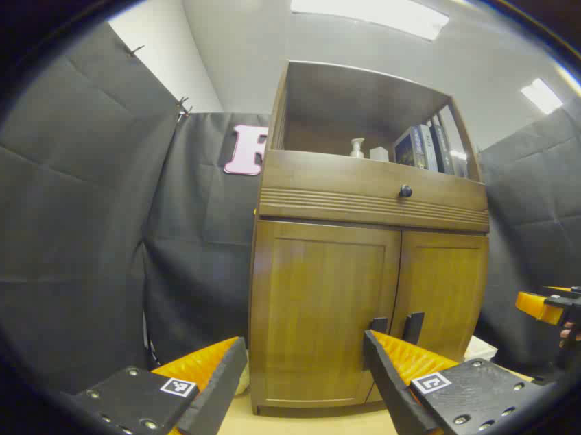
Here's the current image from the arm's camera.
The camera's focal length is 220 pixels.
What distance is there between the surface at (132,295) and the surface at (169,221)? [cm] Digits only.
48.0
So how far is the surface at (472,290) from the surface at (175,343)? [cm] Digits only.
136.5
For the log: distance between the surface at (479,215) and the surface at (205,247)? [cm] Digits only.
110.6
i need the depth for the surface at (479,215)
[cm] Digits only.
42.1
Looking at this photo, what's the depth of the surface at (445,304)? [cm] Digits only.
38.1
